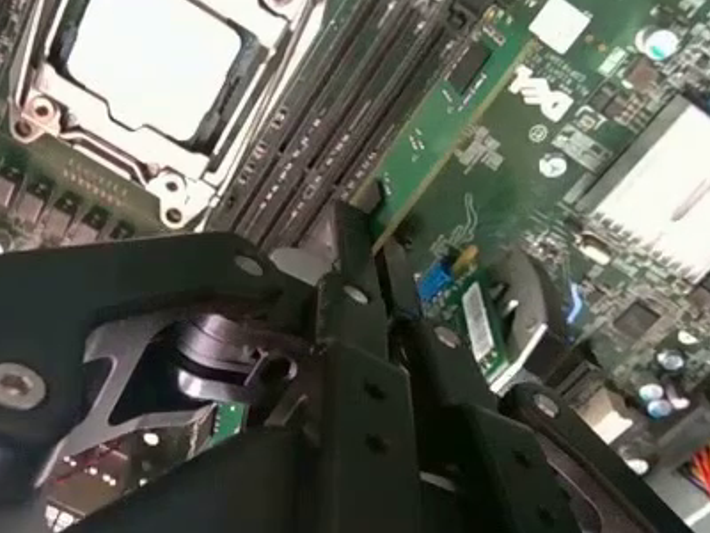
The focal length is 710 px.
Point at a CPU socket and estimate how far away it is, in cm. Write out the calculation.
Pixel: (167, 34)
Opposite edges: (38, 1), (279, 97)
Size in the image = sqrt((279 - 38)**2 + (97 - 1)**2) = 259 px
Actual size ~ 7.6 cm
Distance = focal length * actual size / size in the image = 710 * 7.6 / 259 = 20.8 cm
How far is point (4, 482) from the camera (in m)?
0.07
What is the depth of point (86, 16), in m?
0.20
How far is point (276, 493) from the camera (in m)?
0.08
